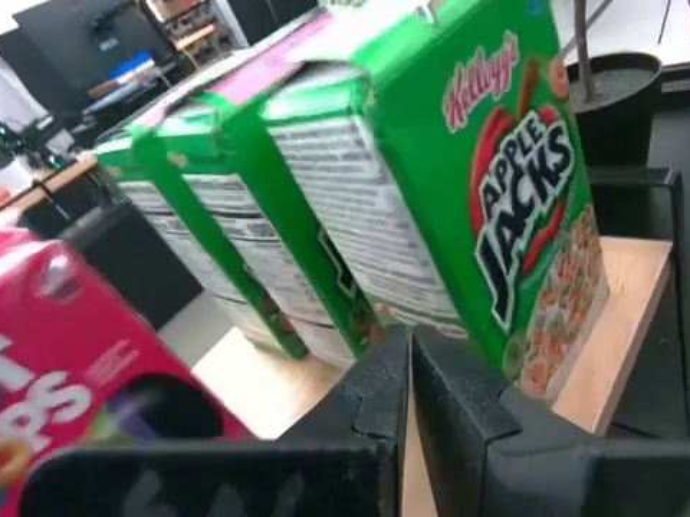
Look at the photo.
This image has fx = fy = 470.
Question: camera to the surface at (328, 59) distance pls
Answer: 3.9in

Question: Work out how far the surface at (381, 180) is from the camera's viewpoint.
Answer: 3.7in

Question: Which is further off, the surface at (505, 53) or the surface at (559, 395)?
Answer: The surface at (559, 395)

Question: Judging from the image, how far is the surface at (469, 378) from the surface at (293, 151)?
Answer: 2.6in

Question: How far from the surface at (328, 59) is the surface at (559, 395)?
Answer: 5.0in

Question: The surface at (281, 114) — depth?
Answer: 4.1in

